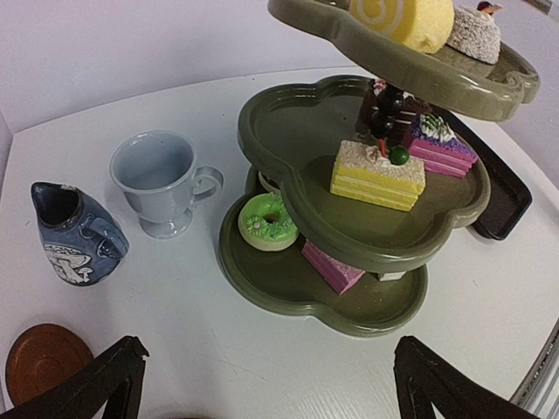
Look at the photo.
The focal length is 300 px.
> Estimate the camera's range to the point at column 93, row 82. Measure in mm. No need to be exact.
437 mm
> Please determine whether the point at column 246, row 85 is closer to the camera than the point at column 56, row 370. Answer yes or no.
no
> Calculate the distance from the point at column 204, row 282 to the point at column 456, row 106. Measure in mm. No need to be exact.
271 mm
> Find the real distance, not the image one, between the point at column 107, row 137 and the point at column 246, row 85. Measure in mm. No need to be exact.
277 mm
